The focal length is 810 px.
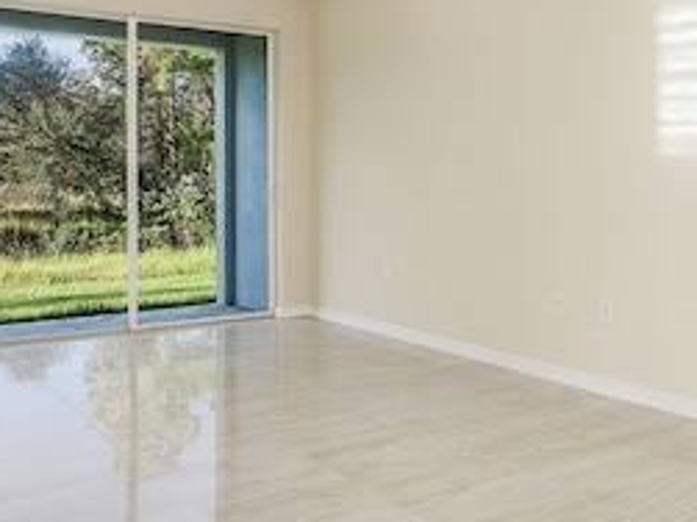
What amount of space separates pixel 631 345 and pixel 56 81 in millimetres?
4290

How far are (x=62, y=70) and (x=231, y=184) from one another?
1637 millimetres

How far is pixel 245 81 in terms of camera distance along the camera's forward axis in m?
6.68

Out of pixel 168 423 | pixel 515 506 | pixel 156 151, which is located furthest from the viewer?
pixel 156 151

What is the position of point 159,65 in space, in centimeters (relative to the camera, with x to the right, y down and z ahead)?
(-145, -153, 621)

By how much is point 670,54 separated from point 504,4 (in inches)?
50.2

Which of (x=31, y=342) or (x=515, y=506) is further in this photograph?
(x=31, y=342)

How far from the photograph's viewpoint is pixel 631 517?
2820mm

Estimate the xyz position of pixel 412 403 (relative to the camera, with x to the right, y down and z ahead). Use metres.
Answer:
(0.33, 0.71, 4.22)

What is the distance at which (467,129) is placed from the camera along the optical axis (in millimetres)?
5172

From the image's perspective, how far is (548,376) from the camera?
4698 mm

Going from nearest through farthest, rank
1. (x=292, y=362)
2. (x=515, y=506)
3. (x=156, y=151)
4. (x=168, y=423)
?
1. (x=515, y=506)
2. (x=168, y=423)
3. (x=292, y=362)
4. (x=156, y=151)

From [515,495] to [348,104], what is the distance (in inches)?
155

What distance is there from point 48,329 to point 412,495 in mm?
3873

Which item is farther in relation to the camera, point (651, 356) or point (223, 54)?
point (223, 54)

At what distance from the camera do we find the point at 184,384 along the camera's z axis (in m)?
4.65

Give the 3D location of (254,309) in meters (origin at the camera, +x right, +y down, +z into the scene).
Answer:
(-0.78, 0.38, 6.90)

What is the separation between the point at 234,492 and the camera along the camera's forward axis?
309 cm

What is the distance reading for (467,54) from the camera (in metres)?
5.12

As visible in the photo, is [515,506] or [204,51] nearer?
[515,506]

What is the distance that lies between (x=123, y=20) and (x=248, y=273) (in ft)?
7.47

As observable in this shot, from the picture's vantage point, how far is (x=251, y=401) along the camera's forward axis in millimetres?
4295

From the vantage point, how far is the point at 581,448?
3521 millimetres
